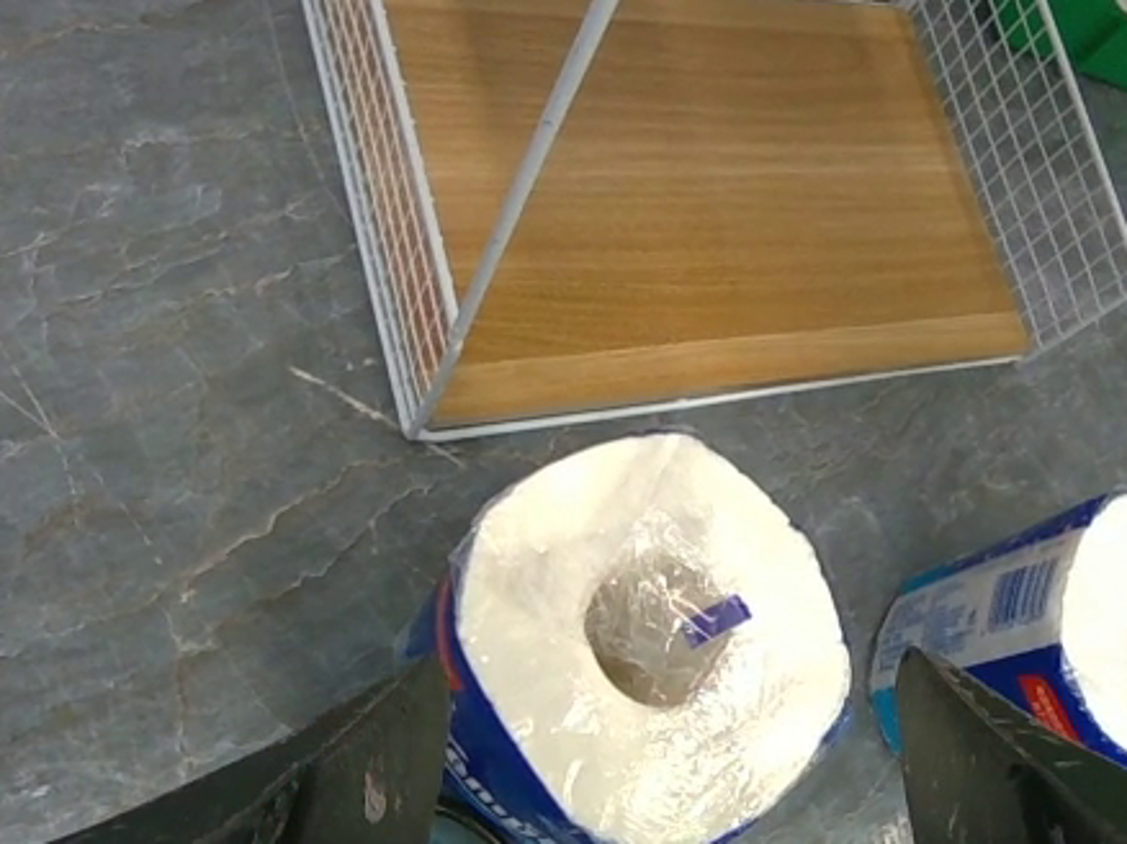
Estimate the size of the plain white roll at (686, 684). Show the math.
Real span: about 10.2 cm
Endpoints: (554, 464), (762, 811)
Span in the image = sqrt((762 - 554)^2 + (811 - 464)^2) = 405 px
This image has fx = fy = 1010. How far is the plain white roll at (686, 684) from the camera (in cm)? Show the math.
Distance from the camera = focal length * real span / span in the image = 1010 * 10.2 / 405 = 25.4 cm
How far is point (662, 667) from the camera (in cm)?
25.2
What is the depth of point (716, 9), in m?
0.457
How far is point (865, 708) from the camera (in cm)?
40.8
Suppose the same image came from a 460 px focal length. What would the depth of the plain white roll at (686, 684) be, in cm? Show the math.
Distance from the camera = focal length * real span / span in the image = 460 * 10.2 / 405 = 11.6 cm
